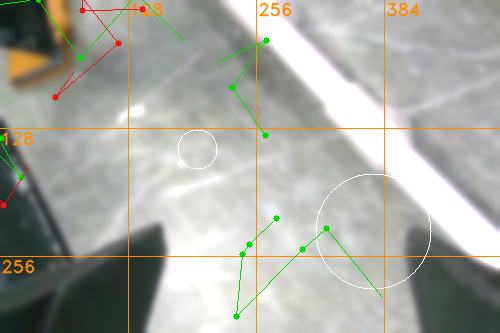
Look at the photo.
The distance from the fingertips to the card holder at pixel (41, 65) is 16.4 inches.
